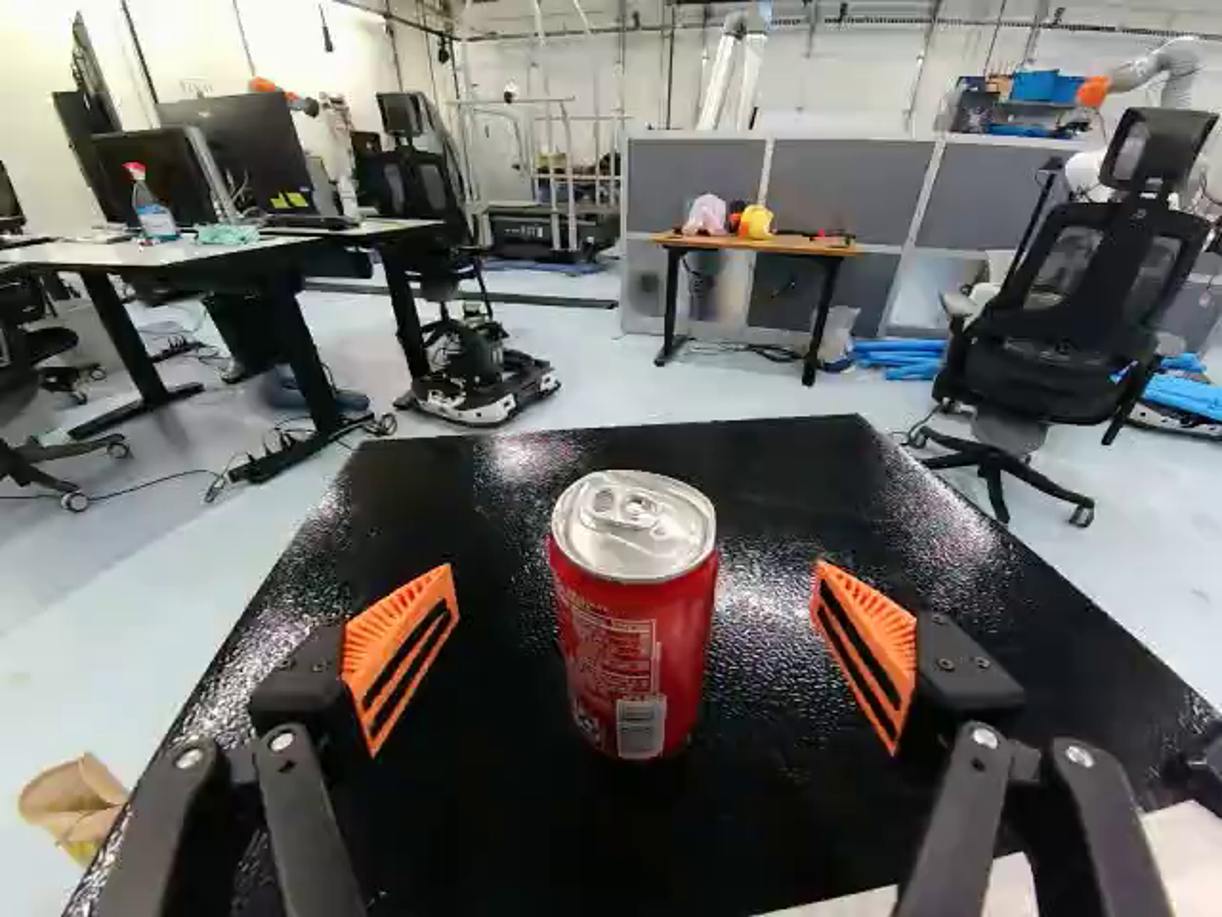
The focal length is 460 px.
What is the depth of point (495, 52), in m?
5.84
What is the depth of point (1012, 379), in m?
1.46
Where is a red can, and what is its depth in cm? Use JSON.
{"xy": [631, 545], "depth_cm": 13.9}
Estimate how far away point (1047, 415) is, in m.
1.46
